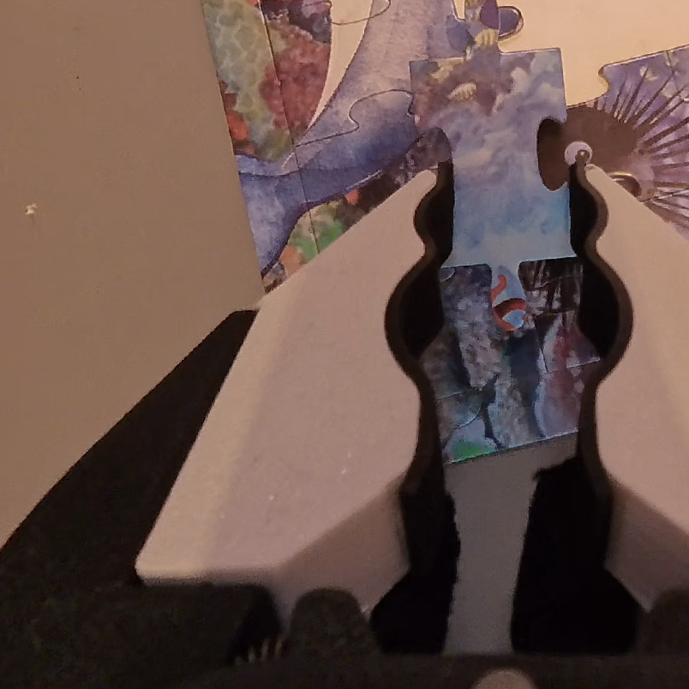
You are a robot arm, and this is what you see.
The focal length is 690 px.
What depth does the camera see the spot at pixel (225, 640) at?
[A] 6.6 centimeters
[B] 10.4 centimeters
A
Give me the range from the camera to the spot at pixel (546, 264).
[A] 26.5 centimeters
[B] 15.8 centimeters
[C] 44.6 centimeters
B
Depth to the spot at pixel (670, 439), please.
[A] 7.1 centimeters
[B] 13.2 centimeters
A
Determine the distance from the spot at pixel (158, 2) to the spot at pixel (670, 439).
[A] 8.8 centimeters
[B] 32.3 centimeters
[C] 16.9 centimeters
C
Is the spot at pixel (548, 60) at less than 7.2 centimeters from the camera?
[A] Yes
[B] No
B
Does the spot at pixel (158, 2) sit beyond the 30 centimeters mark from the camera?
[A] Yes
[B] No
B
